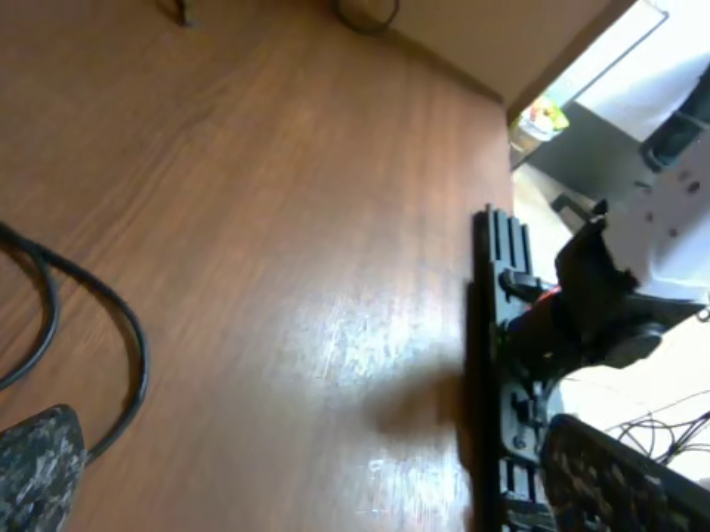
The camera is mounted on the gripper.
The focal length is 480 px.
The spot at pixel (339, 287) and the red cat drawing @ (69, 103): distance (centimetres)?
Can't see any red cat drawing.

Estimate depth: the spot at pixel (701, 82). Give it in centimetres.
About 200.8 cm.

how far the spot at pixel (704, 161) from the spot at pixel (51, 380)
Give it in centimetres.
About 40.3 cm.

